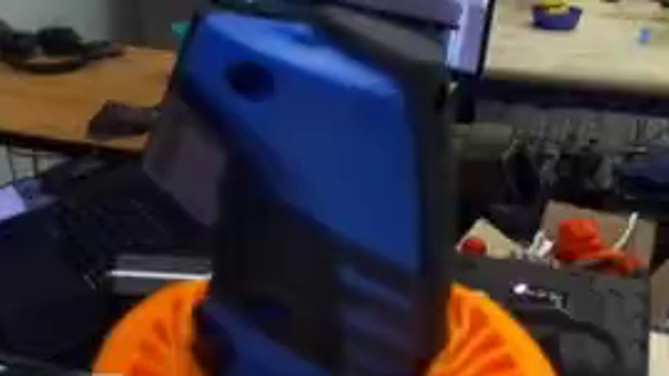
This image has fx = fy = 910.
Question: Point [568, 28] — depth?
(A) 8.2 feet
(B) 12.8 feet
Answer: (A)

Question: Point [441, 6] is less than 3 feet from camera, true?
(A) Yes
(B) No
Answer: (B)

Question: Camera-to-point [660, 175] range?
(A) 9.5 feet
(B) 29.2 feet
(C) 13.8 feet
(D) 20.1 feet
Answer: (A)

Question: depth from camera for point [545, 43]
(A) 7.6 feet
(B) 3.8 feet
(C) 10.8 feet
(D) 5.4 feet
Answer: (A)

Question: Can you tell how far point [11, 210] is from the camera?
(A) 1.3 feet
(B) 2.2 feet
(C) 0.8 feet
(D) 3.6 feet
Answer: (D)

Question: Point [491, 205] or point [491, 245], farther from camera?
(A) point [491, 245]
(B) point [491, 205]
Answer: (B)

